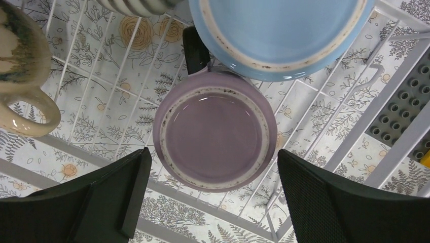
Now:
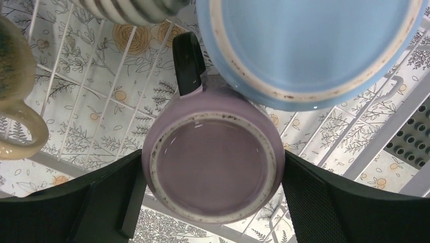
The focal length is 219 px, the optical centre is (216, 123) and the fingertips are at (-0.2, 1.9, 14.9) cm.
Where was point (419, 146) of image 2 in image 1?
[404, 132]
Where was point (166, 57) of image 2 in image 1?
[167, 51]
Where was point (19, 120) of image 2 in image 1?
[34, 104]
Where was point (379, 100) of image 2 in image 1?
[361, 87]
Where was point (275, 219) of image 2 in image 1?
[271, 207]
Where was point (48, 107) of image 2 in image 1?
[60, 99]
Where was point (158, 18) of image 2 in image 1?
[158, 9]
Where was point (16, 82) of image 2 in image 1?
[35, 68]
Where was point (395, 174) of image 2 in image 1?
[382, 160]
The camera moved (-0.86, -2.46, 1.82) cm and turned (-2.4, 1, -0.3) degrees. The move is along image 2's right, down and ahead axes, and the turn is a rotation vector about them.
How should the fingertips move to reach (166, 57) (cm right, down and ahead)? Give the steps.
Match in image 1: (167, 51)
Lens distortion: small
Without the rotation = (167, 51) rotated by (2.4, -1, 0.3) degrees = (163, 40)
Shift in y = 40 − 57 = -17 px
Pixels from centre = 40 − 123 = -83 px
Depth = (focal length × move down − pixels from centre × move ahead) / shift = (219 × (-2.46) − (-83) × 1.82) / (-17) = (-538.74 − (-151.06)) / (-17) = -387.68 / (-17) = 22.8 cm
Right of the camera = (x − centre x) × depth / focal length = (166 − 216) × 22.8 / 219 = -5.2 cm
Down from the camera = (y − centre y) × depth / focal length = (57 − 123) × 22.8 / 219 = -6.9 cm
From the fingertips = (right, down, depth) − fingertips = (-5.2, -6.9, 22.8) − (-0.2, 1.9, 14.9) = (-5.0, -8.8, 7.9) cm
Between the fingers? no
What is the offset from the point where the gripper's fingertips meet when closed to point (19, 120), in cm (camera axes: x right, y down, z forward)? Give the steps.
Match in image 1: (34, 104)
Lens distortion: small
Without the rotation = (34, 104) rotated by (2.4, -1, 0.3) degrees = (27, 93)
Shift in y = 93 − 120 = -27 px
Pixels from centre = 93 − 123 = -30 px
Depth = (focal length × move down − pixels from centre × move ahead) / shift = (219 × (-2.46) − (-30) × 1.82) / (-27) = (-538.74 − (-54.6)) / (-27) = -484.14 / (-27) = 17.9 cm
Right of the camera ≈ -16.4 cm
Down from the camera ≈ -0.3 cm
From the fingertips = (right, down, depth) − fingertips = (-16.4, -0.3, 17.9) − (-0.2, 1.9, 14.9) = (-16.2, -2.2, 3.0) cm
Between the fingers? no
